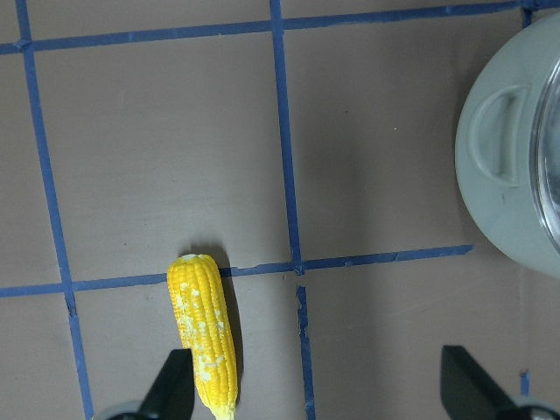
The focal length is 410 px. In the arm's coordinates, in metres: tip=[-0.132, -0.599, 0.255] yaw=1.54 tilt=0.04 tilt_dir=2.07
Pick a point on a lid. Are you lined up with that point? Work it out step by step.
Lid: pixel (545, 159)
Going straight down, the gripper lands at: (288, 244)
Gap right in the image ≈ 0.176 m
Gap up in the image ≈ 0.077 m
Image right, in the arm's axes = (cos(yaw), sin(yaw)) = (cos(1.54), sin(1.54)) = (0.031, 1.000)
Image up, in the arm's axes = (-sin(yaw), cos(yaw)) = (-1.000, 0.031)
Move = gap right * image right + gap up * image up = 0.176 * (0.031, 1.000) + 0.077 * (-1.000, 0.031) = (-0.072, 0.178) m
New position = tip + move = (-0.132, -0.599) + (-0.072, 0.178) = (-0.204, -0.421) m
Distance to move = sqrt((-0.072)^2 + 0.178^2) = 0.192 m
Lined up (within 0.02 m)? 0.192 >= 0.02, so no
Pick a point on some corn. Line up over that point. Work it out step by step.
Corn: pixel (193, 276)
Going straight down, the gripper lands at: (288, 244)
Gap right in the image ≈ -0.088 m
Gap up in the image ≈ -0.019 m
Image right, in the arm's axes = (cos(yaw), sin(yaw)) = (cos(1.54), sin(1.54)) = (0.031, 1.000)
Image up, in the arm's axes = (-sin(yaw), cos(yaw)) = (-1.000, 0.031)
Move = gap right * image right + gap up * image up = -0.088 * (0.031, 1.000) + (-0.019) * (-1.000, 0.031) = (0.016, -0.089) m
New position = tip + move = (-0.132, -0.599) + (0.016, -0.089) = (-0.116, -0.688) m
Distance to move = sqrt(0.016^2 + (-0.089)^2) = 0.090 m
Lined up already (within 0.02 m)? 0.090 >= 0.02, so no
